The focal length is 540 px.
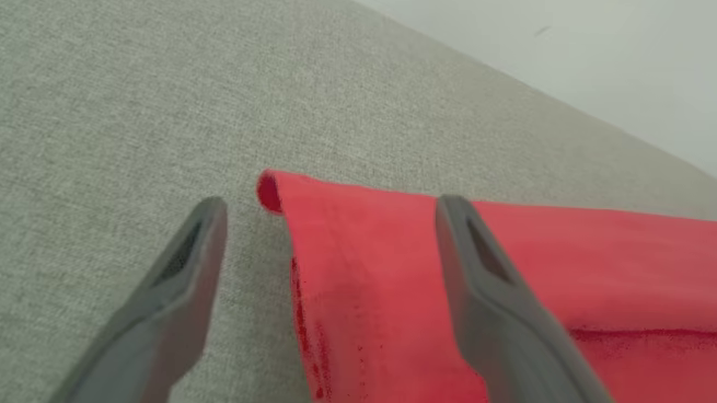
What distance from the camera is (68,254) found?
0.144 metres

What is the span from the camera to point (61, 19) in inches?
8.02

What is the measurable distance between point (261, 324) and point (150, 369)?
0.092 meters

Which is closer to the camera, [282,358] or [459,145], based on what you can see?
[282,358]

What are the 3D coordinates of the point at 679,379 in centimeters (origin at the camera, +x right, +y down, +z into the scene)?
(11.4, 6.3, 19.4)

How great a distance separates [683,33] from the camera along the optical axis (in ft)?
1.879

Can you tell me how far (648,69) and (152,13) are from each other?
558 millimetres

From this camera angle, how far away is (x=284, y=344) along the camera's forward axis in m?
0.160

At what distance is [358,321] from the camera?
153 mm

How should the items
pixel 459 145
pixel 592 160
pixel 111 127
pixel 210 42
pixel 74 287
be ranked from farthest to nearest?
pixel 592 160 → pixel 459 145 → pixel 210 42 → pixel 111 127 → pixel 74 287

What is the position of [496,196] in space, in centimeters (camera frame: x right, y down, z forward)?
(6.8, -0.3, 26.6)

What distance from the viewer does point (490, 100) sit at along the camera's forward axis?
0.356 meters

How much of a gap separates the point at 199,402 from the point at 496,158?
21.0cm

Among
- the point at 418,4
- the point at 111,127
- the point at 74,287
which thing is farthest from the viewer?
the point at 418,4

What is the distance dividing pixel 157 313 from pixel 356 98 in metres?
0.203

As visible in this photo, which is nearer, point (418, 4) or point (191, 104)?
point (191, 104)

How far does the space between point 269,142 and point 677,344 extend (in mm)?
172

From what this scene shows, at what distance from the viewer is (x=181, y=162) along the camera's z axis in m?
0.183

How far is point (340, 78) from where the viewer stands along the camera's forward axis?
274 millimetres

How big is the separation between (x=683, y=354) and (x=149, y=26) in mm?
252

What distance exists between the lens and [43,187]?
15.3cm

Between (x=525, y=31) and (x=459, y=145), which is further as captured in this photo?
(x=525, y=31)

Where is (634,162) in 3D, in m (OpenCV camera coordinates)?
(0.209, -0.030, 0.413)
